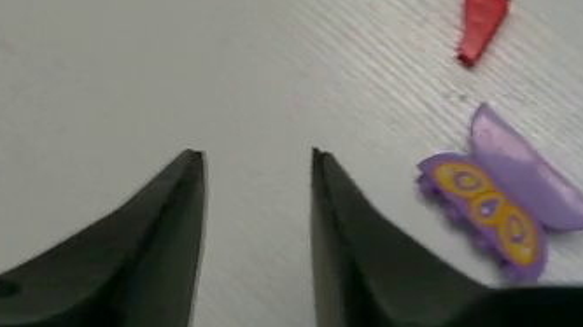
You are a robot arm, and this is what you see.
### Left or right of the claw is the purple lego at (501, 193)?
right

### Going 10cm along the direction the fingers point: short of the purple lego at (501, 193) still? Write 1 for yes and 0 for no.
0

